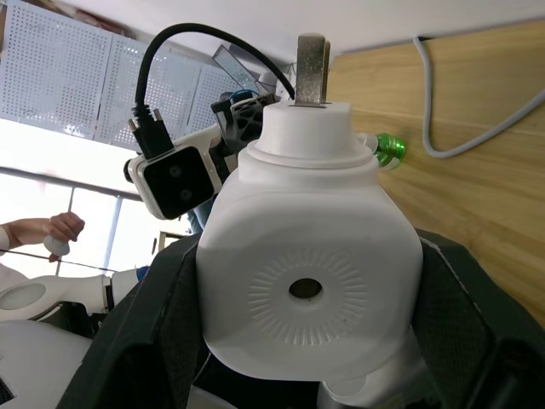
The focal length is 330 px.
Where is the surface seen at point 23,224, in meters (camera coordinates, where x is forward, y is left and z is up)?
(0.850, 0.645, -0.047)

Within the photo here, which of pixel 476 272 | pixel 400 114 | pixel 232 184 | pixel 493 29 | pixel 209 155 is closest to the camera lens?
pixel 476 272

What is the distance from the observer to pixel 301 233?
2.99 inches

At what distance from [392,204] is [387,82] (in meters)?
0.466

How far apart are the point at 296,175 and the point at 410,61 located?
453 mm

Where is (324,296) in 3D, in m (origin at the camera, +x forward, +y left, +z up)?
(0.085, -0.013, -0.023)

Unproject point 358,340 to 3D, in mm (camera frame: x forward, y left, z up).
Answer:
(88, -23, -36)

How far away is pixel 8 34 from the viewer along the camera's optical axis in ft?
3.637

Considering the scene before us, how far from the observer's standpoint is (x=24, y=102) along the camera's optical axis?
3.956 feet

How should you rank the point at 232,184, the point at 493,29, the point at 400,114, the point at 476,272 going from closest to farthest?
the point at 476,272 → the point at 232,184 → the point at 493,29 → the point at 400,114

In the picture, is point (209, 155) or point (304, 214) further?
point (209, 155)

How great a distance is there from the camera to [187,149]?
228 mm

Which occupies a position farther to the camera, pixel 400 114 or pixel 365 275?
pixel 400 114

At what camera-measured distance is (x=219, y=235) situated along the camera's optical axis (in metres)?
0.076

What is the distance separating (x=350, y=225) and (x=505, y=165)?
302 mm

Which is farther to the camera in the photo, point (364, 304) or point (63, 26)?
point (63, 26)

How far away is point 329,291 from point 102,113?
4.774ft

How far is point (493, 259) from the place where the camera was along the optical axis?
0.973 feet

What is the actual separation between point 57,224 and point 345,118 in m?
0.969

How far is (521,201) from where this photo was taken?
283 mm

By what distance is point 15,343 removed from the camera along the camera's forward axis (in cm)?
24.9

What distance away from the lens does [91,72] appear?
123.2cm

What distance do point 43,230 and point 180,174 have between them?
82.8 centimetres
